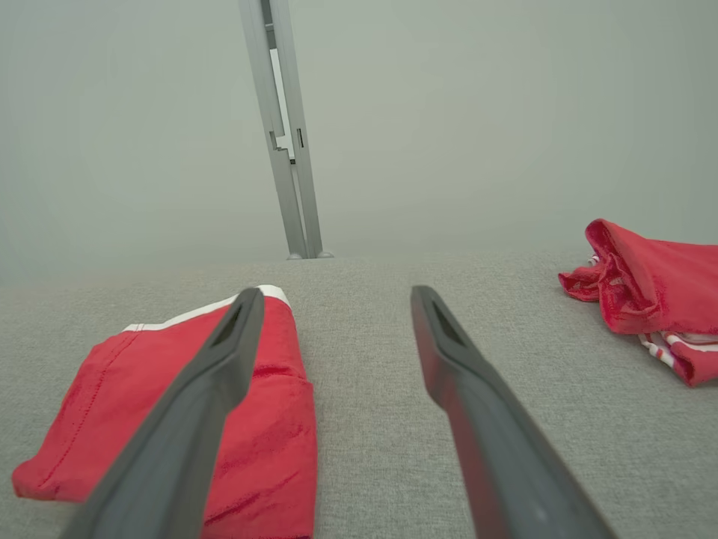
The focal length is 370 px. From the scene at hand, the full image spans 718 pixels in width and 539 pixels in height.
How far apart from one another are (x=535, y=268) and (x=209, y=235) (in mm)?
659

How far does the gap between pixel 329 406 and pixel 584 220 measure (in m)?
0.682

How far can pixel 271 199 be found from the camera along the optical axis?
2.496ft

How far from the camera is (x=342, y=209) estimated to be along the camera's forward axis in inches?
30.07

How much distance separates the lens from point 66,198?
78.4cm

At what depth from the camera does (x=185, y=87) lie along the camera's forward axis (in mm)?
667

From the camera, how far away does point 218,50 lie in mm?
637

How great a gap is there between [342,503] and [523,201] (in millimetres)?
668

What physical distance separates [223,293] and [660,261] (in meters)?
0.416

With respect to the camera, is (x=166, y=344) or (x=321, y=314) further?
(x=321, y=314)

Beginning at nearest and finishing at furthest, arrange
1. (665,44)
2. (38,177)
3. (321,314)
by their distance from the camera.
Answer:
(321,314), (665,44), (38,177)

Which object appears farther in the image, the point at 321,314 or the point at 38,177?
the point at 38,177

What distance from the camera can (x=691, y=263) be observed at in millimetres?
331

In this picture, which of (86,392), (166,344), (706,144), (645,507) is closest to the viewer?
(645,507)

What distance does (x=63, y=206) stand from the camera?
795mm

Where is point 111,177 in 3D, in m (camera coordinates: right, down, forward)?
(-0.543, -0.203, 0.755)

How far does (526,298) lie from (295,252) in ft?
1.785

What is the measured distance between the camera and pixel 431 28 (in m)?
0.610

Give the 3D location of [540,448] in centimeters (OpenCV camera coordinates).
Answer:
(3.0, 3.0, 6.4)

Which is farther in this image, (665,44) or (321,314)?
(665,44)

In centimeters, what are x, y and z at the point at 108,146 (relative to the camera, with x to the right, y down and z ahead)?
(-52.9, -26.0, 72.5)

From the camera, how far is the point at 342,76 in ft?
2.131

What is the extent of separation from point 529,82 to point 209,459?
0.740 m
